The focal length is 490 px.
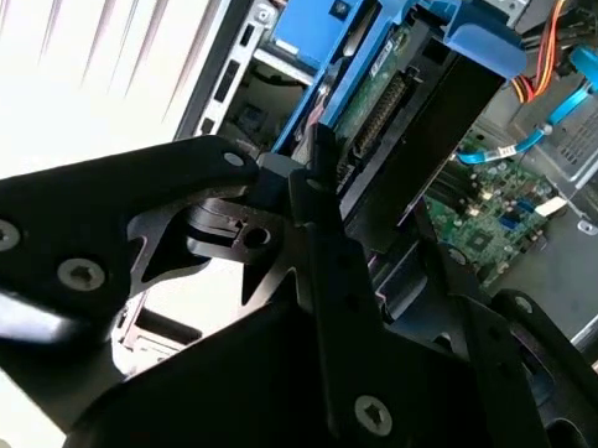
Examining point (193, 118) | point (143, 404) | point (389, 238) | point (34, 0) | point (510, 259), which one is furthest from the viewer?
point (510, 259)

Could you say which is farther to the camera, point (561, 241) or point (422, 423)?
point (561, 241)

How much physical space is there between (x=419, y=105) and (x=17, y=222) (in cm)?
9.4

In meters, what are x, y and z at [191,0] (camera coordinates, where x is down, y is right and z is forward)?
(-0.191, -0.092, 0.417)

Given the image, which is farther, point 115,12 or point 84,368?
point 115,12

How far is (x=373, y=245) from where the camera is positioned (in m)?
0.143

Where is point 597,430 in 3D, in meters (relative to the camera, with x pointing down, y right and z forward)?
(0.040, 0.058, 0.093)

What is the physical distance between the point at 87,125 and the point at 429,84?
17.13 inches

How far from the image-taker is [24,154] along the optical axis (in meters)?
0.503

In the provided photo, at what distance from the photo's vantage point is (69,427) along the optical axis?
6.2 centimetres

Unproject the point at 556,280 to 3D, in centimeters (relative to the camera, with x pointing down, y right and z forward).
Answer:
(5.3, 24.2, 44.6)

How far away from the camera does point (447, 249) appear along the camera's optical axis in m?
0.128

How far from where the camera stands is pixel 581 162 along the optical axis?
334 millimetres

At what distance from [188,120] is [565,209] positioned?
0.378m

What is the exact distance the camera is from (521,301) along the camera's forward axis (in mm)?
119

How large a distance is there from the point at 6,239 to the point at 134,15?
41.2 centimetres

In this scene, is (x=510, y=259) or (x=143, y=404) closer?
(x=143, y=404)

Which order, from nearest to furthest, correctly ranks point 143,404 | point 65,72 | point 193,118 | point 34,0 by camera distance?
point 143,404 → point 193,118 → point 34,0 → point 65,72

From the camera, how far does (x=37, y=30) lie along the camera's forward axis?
437 millimetres

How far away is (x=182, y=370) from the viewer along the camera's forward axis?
68mm

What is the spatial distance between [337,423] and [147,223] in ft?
0.161

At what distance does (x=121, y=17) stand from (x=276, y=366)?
0.433m

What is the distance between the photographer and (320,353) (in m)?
0.073
